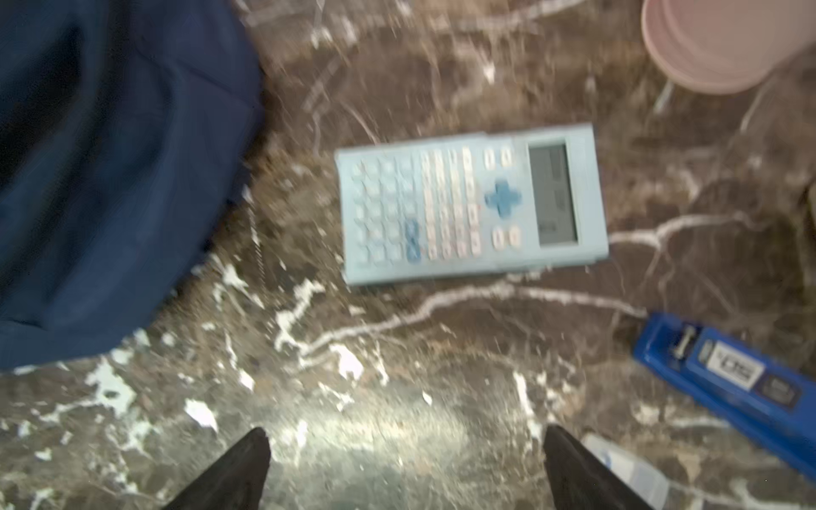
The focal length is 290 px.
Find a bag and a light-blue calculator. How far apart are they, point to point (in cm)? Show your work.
Bag: pixel (131, 110), depth ≈ 13.8 cm
Light-blue calculator: pixel (468, 204), depth ≈ 17.6 cm
Gap across the image ≈ 17.5 cm
Depth gap = 17.6 − 13.8 = 3.8 cm
Straight-line distance = √(gap across the image² + depth gap²) = √(17.5² + 3.8²) = 17.9 cm
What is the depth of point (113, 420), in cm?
19.9
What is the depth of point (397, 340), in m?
0.190
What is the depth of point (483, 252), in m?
0.175
